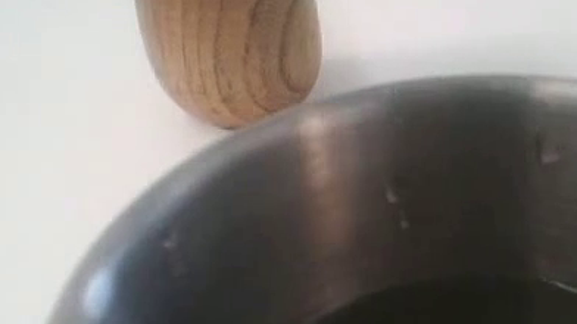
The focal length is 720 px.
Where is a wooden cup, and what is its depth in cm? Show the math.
Position in the image: (225, 5)
Opposite edges: (145, 38), (315, 13)
Apparent size = √((315 - 145)² + (38 - 13)²) = 172 px
Physical size ≈ 7.1 cm
Distance = focal length × physical size / apparent size = 720 × 7.1 / 172 = 29.7 cm
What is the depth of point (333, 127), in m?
0.10
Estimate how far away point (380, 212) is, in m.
0.11
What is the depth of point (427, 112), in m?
0.10
